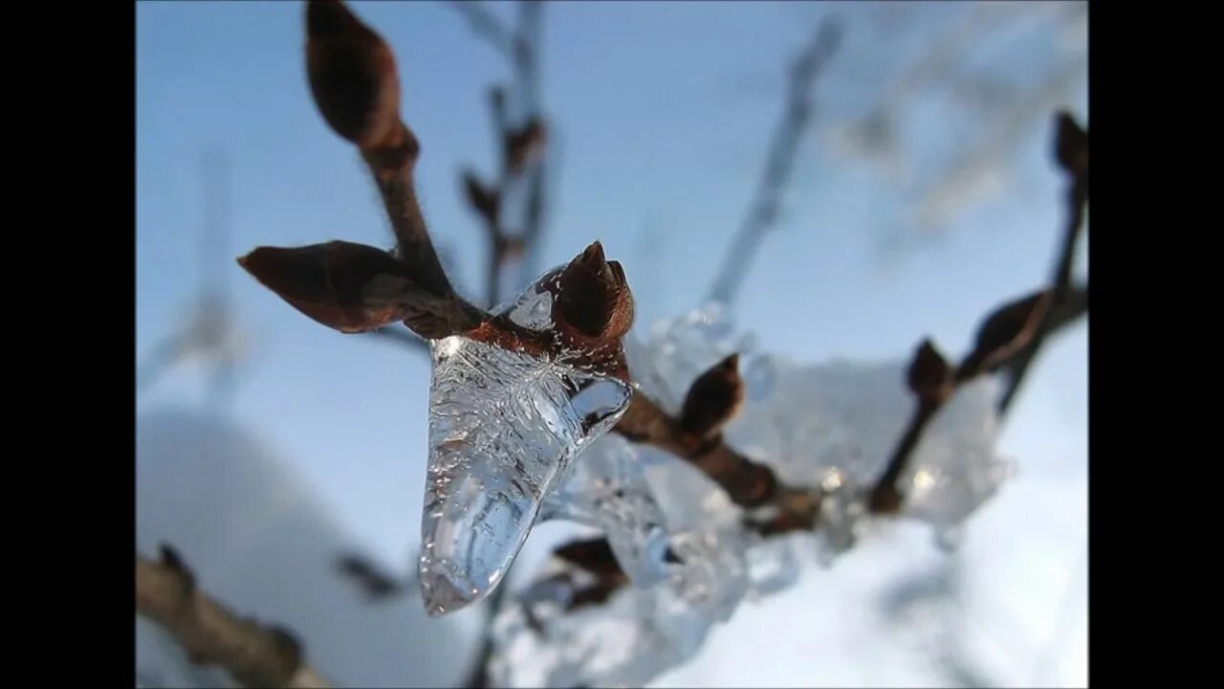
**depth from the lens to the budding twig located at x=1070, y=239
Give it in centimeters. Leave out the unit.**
7.2

